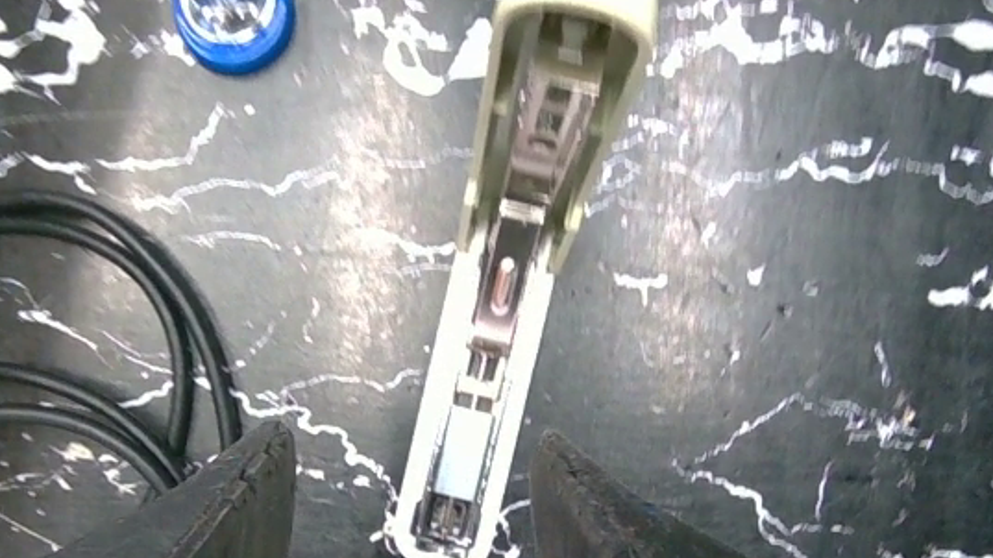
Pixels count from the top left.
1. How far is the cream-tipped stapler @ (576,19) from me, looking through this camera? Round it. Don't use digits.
fourteen centimetres
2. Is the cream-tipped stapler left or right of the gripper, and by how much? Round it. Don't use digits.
right by three centimetres
